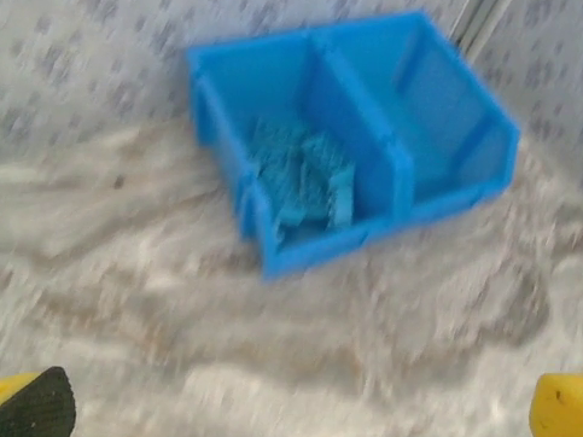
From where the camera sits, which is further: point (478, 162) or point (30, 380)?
point (478, 162)

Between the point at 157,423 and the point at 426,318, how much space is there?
11.20 inches

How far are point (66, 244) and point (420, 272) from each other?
0.376 m

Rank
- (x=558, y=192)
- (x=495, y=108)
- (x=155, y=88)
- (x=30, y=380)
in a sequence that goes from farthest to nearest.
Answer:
1. (x=558, y=192)
2. (x=155, y=88)
3. (x=495, y=108)
4. (x=30, y=380)

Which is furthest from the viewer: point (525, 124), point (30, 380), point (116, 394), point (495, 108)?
point (525, 124)

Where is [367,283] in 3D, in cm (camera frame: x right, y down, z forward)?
(8.2, 6.9, 50.9)

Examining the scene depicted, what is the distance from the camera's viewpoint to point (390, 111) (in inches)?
25.20

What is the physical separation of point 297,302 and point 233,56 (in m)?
0.269

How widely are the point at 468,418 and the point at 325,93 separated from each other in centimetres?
36.8

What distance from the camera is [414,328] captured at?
0.491 metres

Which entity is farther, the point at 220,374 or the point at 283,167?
the point at 283,167

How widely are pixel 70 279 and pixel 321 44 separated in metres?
0.360

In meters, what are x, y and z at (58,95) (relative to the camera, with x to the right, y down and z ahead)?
(-0.245, -0.129, 0.495)

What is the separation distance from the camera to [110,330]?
0.442 meters

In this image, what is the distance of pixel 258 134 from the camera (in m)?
0.563

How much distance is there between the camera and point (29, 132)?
0.515 m

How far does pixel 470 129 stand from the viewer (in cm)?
55.6

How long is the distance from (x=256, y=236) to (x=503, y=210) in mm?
315

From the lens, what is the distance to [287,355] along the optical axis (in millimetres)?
456

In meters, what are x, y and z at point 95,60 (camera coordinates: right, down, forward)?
(-0.201, -0.162, 0.484)

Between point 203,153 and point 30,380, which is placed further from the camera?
point 203,153

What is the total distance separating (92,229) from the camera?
49.0cm

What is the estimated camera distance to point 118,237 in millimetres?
491
